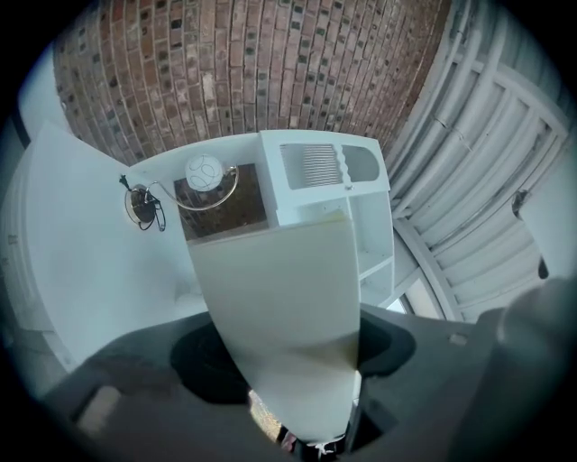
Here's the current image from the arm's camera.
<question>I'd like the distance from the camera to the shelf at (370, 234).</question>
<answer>31 in</answer>
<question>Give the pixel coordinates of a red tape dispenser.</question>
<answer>Not in frame</answer>
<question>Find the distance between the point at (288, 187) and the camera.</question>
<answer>17 in</answer>
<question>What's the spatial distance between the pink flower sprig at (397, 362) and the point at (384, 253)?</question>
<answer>Not in view</answer>
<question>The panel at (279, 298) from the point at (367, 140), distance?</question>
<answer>32 in</answer>
